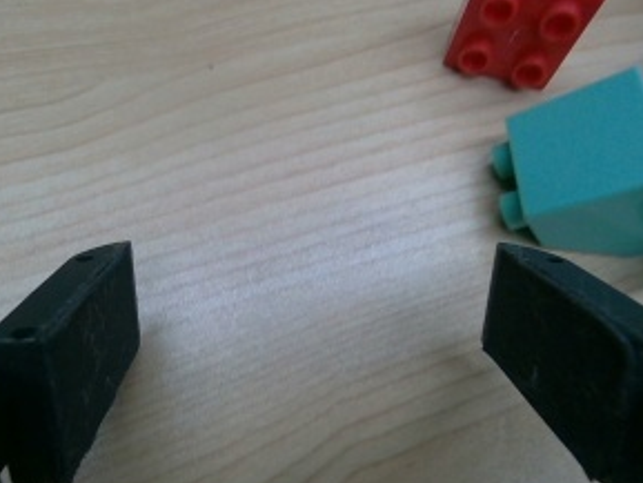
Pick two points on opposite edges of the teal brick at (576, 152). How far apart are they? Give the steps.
Real size ~ 4.0 cm
Edges: (555, 98), (615, 251)
Size in pixels = sqrt((615 - 555)**2 + (251 - 98)**2) = 164 px
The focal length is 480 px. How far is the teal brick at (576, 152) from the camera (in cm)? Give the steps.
Distance from the camera = focal length * real size / size in pixels = 480 * 4.0 / 164 = 11.7 cm
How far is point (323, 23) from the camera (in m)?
0.161
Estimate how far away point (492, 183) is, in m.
0.130
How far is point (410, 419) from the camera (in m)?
0.100
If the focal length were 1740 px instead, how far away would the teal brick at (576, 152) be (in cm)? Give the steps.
Distance from the camera = focal length * real size / size in pixels = 1740 * 4.0 / 164 = 42.4 cm
